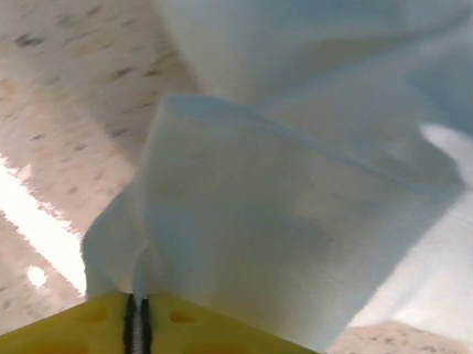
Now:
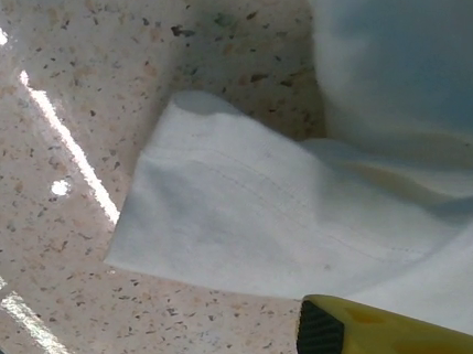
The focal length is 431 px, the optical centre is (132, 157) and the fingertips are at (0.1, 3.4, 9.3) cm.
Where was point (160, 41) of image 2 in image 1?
[9, 55]
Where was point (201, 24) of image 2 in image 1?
[45, 30]
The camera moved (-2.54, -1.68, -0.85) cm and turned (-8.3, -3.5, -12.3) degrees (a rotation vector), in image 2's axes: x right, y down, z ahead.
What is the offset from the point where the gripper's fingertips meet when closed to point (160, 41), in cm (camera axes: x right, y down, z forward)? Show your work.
In image 1: (9, 55)
Lens distortion: small
Corrected for the turn = (9, 55) rotated by (8.3, 3.5, 12.3) degrees = (64, -34)
Shift in x = 64 − 160 = -96 px
Pixels from centre = 64 − 132 = -68 px
Depth = (focal length × move right − pixels from centre × move ahead) / shift = (431 × (-2.54) − (-68) × (-0.85)) / (-96) = (-1094.74 − 57.8) / (-96) = -1152.54 / (-96) = 12.0 cm
Right of the camera = (x − centre x) × depth / focal length = (160 − 132) × 12.0 / 431 = 0.8 cm
Down from the camera = (y − centre y) × depth / focal length = (41 − 157) × 12.0 / 431 = -3.2 cm
Offset = (right, down, depth) − fingertips = (0.8, -3.2, 12.0) − (0.1, 3.4, 9.3) = (0.7, -6.6, 2.7) cm
Would closing now pinch that exact spot? no
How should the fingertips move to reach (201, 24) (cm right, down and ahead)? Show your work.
In image 1: (45, 30)
Lens distortion: small
Corrected for the turn = (45, 30) rotated by (8.3, 3.5, 12.3) degrees = (105, -53)
Shift in x = 105 − 201 = -96 px
Pixels from centre = 105 − 132 = -27 px
Depth = (focal length × move right − pixels from centre × move ahead) / shift = (431 × (-2.54) − (-27) × (-0.85)) / (-96) = (-1094.74 − 22.95) / (-96) = -1117.69 / (-96) = 11.6 cm
Right of the camera = (x − centre x) × depth / focal length = (201 − 132) × 11.6 / 431 = 1.9 cm
Down from the camera = (y − centre y) × depth / focal length = (24 − 157) × 11.6 / 431 = -3.6 cm
Offset = (right, down, depth) − fingertips = (1.9, -3.6, 11.6) − (0.1, 3.4, 9.3) = (1.8, -7.0, 2.3) cm
Would closing now pinch that exact spot? no
